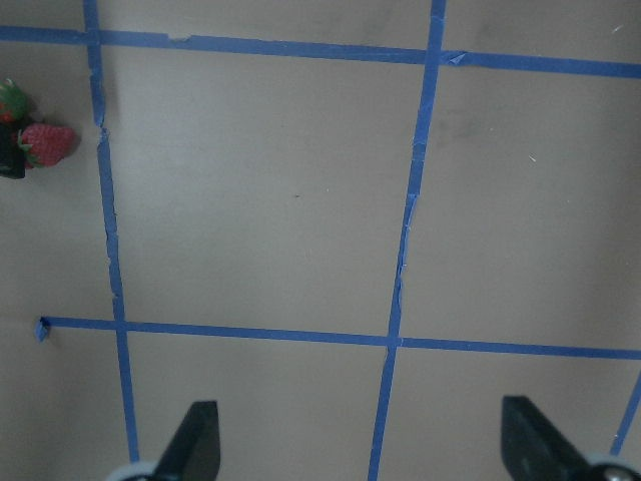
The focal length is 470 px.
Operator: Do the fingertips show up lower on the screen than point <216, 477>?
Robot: no
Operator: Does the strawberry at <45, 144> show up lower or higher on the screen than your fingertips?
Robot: higher
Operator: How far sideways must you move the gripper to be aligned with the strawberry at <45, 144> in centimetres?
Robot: 21.5 left
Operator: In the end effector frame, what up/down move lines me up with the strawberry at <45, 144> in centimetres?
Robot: 10.9 up
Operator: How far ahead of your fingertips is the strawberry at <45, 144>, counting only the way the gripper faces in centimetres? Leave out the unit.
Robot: 18.7
